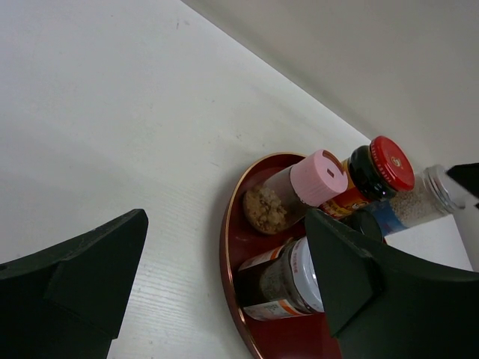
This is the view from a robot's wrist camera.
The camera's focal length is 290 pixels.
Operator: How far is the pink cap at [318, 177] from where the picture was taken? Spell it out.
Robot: twenty-six centimetres
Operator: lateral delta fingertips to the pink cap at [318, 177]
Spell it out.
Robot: right eight centimetres
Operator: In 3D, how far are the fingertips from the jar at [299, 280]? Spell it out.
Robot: ten centimetres
